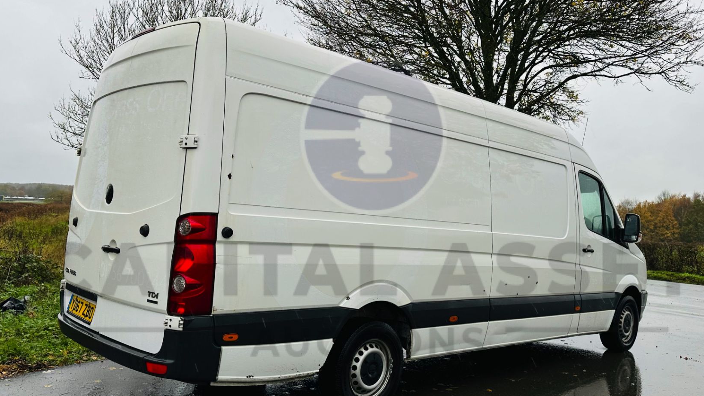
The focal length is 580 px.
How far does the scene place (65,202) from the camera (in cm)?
1633

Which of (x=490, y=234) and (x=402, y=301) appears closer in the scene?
(x=402, y=301)

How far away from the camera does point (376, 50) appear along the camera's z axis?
561 inches

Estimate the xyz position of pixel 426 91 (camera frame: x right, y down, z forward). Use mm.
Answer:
(637, -910, 4965)

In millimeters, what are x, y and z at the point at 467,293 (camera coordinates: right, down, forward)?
(1005, 827, 5003)

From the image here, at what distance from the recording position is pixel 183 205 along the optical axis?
3505mm

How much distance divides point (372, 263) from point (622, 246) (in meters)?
4.26

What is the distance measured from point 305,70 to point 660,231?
5346 centimetres

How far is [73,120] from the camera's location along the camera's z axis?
56.3 ft

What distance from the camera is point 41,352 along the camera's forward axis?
18.5 feet

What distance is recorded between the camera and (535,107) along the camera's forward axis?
1482 cm

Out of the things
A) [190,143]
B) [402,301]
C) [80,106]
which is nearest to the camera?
[190,143]

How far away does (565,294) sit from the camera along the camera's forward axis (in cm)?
612

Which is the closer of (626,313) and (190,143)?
(190,143)

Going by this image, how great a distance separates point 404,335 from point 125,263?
217cm

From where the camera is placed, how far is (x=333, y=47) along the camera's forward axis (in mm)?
14767

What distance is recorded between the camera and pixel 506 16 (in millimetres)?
13600

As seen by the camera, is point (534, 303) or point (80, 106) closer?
point (534, 303)

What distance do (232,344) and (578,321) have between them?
4.31 meters

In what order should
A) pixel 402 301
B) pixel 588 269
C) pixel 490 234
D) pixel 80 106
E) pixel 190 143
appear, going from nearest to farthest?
pixel 190 143, pixel 402 301, pixel 490 234, pixel 588 269, pixel 80 106

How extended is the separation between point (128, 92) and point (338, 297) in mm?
2082

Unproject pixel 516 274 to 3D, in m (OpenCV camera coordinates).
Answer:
(1.58, 0.73, 5.51)

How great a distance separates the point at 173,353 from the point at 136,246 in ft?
2.42
